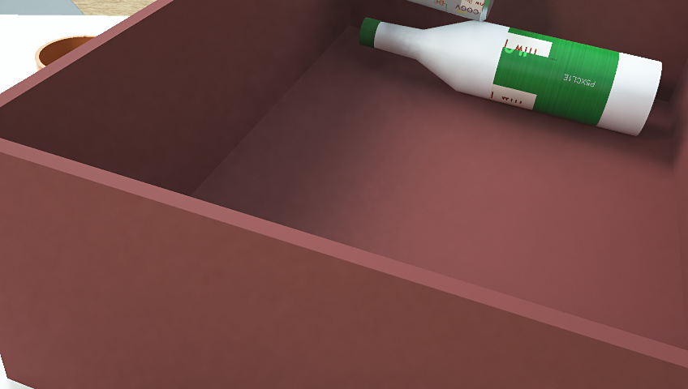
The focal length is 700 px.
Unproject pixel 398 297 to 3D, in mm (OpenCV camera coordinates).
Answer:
(21, 40, 270)

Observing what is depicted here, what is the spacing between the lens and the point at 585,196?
2.025 ft

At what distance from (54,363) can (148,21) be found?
8.22 inches

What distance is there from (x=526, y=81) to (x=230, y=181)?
1.026 ft

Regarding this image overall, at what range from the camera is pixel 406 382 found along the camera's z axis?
29.5 centimetres

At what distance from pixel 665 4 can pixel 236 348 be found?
0.625 m

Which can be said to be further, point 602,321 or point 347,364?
point 602,321

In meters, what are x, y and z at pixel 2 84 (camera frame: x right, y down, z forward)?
(-0.329, -0.106, 0.674)

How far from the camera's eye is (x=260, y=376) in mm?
327

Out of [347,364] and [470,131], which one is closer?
[347,364]

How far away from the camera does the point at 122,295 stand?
1.077 feet

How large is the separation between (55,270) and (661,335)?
0.397 m

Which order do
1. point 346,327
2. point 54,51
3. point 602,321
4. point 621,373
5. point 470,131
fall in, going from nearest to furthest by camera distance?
point 621,373
point 346,327
point 602,321
point 54,51
point 470,131

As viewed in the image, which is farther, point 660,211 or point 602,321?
point 660,211

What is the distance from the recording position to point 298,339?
30.3 cm

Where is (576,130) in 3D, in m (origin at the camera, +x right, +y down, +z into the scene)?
(0.237, -0.066, 0.712)

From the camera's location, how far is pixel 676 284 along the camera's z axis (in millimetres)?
535

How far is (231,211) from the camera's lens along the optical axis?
0.285m

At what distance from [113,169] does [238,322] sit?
0.585 feet

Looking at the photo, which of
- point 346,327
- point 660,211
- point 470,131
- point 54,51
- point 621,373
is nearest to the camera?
point 621,373

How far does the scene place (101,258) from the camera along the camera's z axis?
1.044 feet

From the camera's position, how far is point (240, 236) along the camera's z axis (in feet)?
0.920

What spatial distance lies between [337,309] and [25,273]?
166mm
